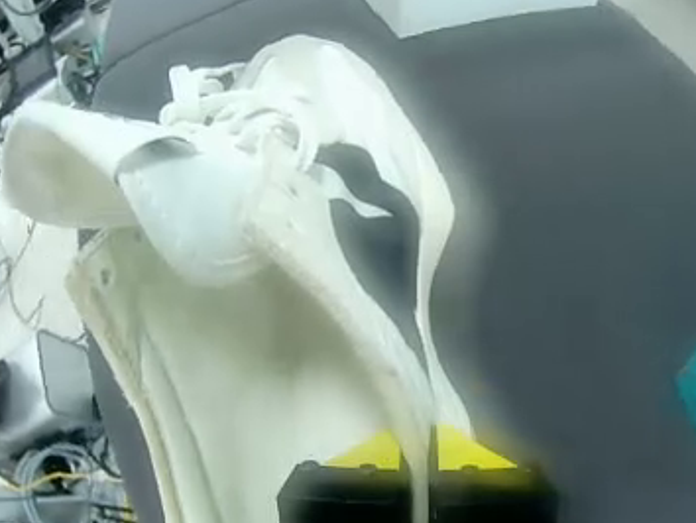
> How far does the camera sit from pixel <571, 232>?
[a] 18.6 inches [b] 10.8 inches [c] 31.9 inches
[b] 10.8 inches
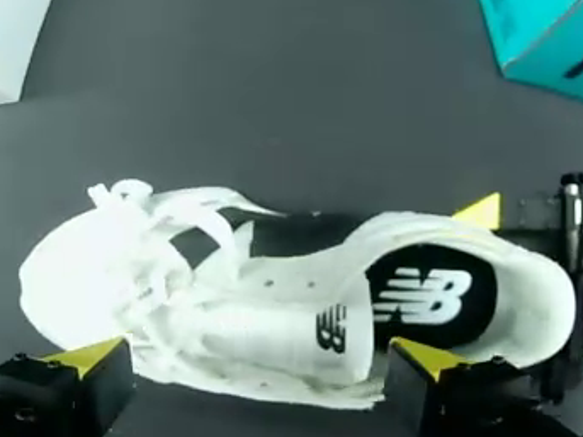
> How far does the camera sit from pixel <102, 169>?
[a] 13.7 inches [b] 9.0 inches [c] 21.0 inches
[b] 9.0 inches
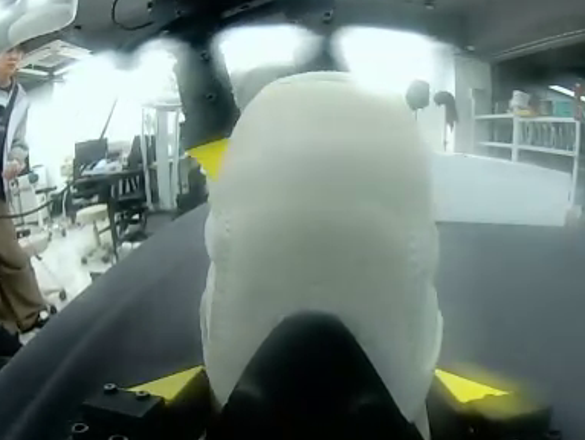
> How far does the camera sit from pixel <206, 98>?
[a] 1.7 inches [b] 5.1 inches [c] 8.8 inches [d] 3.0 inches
[b] 5.1 inches
